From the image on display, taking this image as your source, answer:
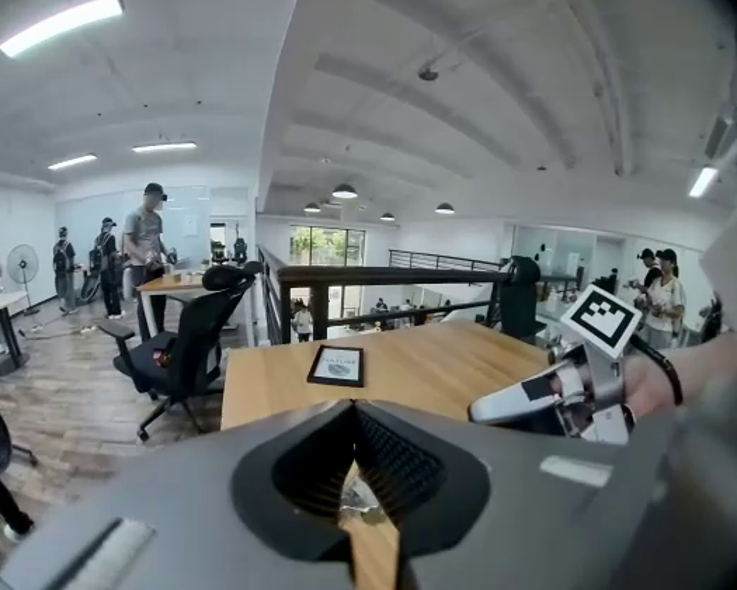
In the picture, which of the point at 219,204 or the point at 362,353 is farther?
the point at 219,204

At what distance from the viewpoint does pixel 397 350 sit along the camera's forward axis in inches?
29.97

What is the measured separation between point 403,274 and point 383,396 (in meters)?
0.65

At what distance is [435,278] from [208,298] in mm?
1123

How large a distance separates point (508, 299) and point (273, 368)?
123.6 centimetres

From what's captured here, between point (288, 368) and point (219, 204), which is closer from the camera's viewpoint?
point (288, 368)

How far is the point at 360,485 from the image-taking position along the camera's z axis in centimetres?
27.4

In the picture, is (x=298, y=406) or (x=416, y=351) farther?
(x=416, y=351)

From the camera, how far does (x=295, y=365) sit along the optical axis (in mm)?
599

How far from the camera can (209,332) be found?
884mm

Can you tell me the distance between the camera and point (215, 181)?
3.77 metres

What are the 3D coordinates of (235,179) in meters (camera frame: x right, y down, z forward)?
(-2.981, -2.656, 3.956)

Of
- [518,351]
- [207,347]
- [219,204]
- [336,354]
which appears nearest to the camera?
[336,354]

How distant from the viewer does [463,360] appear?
2.354 feet

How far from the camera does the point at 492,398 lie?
0.18 metres

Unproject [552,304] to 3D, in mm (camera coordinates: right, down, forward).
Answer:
(1553, 68, 1484)

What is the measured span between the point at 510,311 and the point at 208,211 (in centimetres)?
553.5

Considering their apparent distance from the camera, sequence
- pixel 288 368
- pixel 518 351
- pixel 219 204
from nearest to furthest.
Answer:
1. pixel 288 368
2. pixel 518 351
3. pixel 219 204

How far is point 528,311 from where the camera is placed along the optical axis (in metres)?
1.20

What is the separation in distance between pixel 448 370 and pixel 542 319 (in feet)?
4.50

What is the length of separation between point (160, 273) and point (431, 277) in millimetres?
2471

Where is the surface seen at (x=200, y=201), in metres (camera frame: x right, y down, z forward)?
(-3.673, -2.096, 3.674)

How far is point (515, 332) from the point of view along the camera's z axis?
1127 mm
